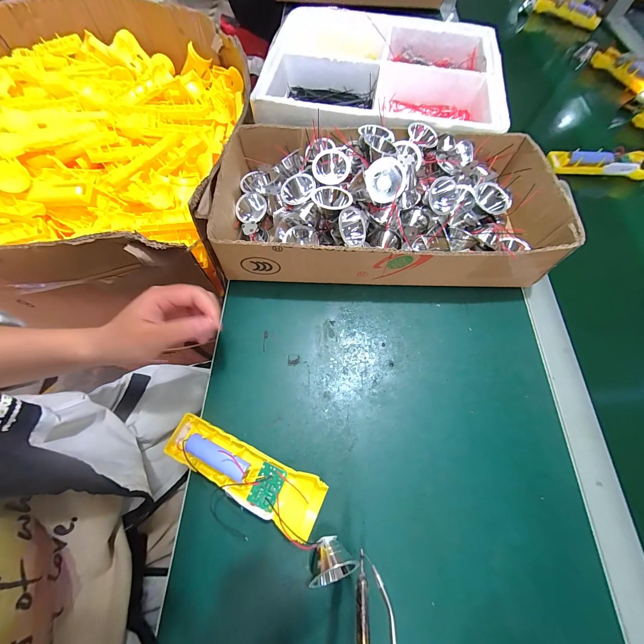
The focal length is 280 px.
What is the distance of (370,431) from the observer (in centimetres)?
30.5

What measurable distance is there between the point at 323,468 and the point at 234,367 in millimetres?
151

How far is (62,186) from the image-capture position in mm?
453

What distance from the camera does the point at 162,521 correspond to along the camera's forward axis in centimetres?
31.0

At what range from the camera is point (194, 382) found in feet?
1.340

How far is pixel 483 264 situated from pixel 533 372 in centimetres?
14.2

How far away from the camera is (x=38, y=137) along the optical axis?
0.487m

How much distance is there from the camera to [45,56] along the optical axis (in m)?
0.582

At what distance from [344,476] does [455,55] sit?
0.745m

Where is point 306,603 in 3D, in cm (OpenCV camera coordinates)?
(-1.4, 24.9, 24.5)

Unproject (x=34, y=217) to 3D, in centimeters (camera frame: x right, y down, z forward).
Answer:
(-46.3, -16.9, 44.6)

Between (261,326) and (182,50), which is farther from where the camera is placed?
(182,50)

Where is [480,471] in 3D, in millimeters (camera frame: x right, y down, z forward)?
(166, 157, 291)

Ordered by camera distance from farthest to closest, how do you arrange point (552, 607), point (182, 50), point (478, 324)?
point (182, 50)
point (478, 324)
point (552, 607)

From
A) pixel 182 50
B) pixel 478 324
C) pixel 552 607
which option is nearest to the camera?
pixel 552 607

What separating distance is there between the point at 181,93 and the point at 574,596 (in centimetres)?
95.6

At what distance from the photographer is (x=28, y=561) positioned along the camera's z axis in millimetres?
178

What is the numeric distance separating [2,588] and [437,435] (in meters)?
0.347

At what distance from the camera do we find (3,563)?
0.541 ft

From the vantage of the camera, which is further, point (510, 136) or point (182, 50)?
point (182, 50)

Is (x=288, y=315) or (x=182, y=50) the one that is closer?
(x=288, y=315)

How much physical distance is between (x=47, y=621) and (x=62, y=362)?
19.0cm

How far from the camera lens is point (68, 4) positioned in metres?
0.603
